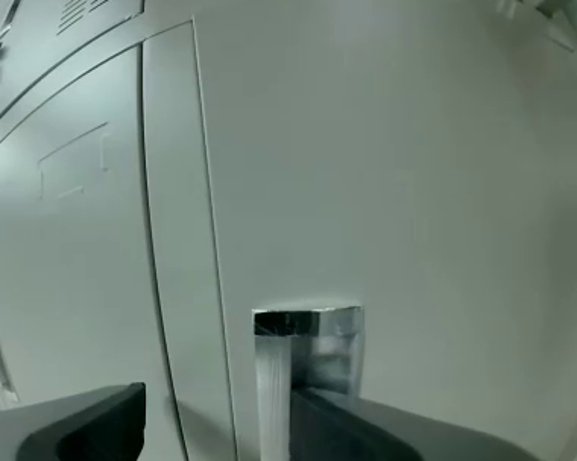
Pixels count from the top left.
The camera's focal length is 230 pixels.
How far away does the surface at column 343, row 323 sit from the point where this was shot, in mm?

About 90 mm

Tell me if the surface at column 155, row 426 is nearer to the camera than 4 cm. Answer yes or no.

No

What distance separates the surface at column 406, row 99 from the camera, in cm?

About 9.2 cm

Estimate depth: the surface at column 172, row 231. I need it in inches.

About 3.5 in

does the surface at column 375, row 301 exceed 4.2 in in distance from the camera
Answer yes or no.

No

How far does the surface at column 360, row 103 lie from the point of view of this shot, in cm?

About 9.2 cm

